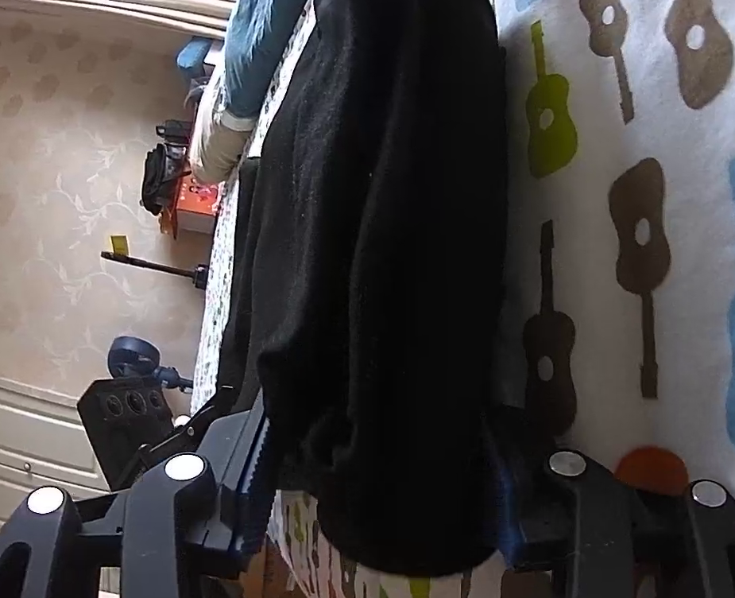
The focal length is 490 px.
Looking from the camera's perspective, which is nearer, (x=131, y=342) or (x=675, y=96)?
(x=675, y=96)

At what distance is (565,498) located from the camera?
0.233 ft

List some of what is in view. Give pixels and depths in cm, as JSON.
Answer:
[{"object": "pants", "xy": [396, 211], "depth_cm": 9.8}]

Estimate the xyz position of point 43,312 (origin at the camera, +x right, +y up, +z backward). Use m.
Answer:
(-1.599, -0.104, -2.026)

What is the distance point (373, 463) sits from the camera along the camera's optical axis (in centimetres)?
9.7

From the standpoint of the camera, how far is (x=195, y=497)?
7.3 cm

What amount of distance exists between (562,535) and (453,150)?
8.0 cm

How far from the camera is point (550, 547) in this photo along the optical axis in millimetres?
65

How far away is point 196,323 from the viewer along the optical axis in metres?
2.319

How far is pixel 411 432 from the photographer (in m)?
0.097

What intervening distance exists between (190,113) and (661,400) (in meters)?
2.501

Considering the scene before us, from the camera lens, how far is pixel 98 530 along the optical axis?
2.60 inches

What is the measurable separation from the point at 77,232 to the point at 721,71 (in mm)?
2572

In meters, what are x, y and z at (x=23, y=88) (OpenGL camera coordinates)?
(-1.897, 1.084, -1.983)

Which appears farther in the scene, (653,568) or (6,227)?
(6,227)

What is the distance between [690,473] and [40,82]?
2.931 metres

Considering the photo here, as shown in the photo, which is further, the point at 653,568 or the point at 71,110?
the point at 71,110

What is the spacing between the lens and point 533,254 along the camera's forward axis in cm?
11.5
